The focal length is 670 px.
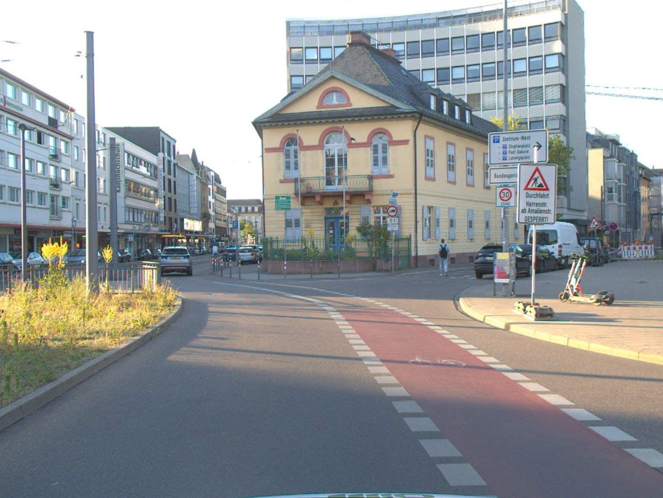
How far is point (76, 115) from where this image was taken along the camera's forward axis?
73.2 m

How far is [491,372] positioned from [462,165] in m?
39.0

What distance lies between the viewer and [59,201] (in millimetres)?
69648

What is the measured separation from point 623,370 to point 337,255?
1019 inches

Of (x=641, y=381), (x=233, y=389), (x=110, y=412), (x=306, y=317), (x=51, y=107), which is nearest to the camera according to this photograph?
(x=110, y=412)

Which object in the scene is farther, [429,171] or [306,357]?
[429,171]

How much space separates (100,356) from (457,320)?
8.73 metres

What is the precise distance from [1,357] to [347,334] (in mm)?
6013

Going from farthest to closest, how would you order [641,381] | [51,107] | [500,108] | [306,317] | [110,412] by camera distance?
[500,108], [51,107], [306,317], [641,381], [110,412]

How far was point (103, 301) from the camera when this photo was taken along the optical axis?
1564cm

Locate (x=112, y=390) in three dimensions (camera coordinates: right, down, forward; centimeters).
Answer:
(-246, 151, 759)

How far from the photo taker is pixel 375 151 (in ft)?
133

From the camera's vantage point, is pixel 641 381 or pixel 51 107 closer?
pixel 641 381

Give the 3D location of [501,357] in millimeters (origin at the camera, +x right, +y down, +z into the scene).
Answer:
(2590, 1572, 10168)

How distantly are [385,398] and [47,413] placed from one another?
3.35 meters

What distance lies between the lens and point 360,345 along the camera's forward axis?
11342 mm

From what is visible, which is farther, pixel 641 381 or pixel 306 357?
pixel 306 357

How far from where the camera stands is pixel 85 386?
25.0ft

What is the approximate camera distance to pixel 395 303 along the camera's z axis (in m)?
19.5

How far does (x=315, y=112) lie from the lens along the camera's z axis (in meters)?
41.5

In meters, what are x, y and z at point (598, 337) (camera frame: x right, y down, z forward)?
(4.70, 1.48, 11.68)

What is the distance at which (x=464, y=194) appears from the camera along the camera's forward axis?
4701 cm

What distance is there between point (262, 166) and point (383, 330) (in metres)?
30.4
